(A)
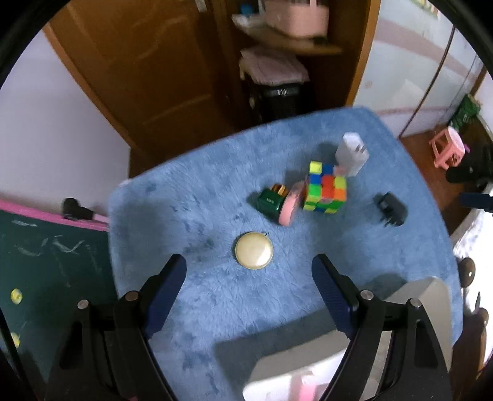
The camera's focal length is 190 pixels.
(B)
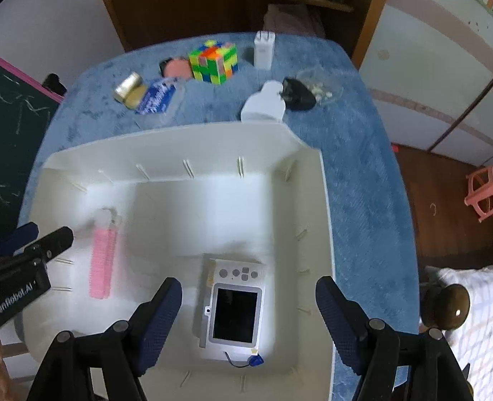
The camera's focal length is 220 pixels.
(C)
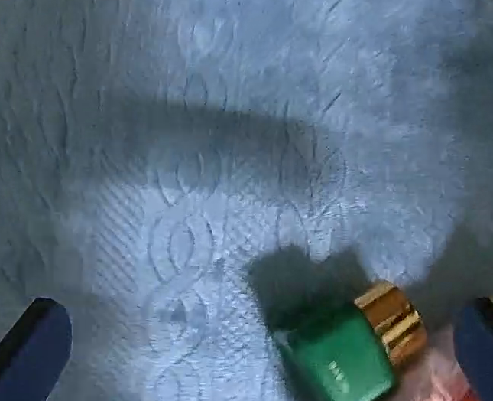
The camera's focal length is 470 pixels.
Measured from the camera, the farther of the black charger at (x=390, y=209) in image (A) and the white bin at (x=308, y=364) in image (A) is the black charger.
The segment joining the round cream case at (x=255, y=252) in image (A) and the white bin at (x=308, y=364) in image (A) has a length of 16.1 cm.
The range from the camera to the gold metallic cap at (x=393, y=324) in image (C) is 14.0 cm.
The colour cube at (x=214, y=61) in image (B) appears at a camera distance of 27.1 cm.
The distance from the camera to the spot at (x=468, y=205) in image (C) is 17.3 cm.
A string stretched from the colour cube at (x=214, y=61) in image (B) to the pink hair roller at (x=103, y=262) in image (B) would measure 29.6 cm.
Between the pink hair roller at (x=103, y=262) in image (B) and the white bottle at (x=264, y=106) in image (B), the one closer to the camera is the pink hair roller.
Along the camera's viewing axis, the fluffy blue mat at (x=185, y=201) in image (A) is 30.4 cm out.
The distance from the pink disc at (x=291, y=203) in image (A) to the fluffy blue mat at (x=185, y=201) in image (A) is 17.3 cm.
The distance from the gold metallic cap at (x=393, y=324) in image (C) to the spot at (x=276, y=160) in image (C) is 7.0 cm.
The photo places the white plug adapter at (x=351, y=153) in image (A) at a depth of 25.0 cm.
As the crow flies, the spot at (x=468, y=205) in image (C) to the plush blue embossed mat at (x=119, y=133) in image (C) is 13.7 cm.
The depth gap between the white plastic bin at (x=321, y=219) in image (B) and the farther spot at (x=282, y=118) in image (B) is 12.7 cm.
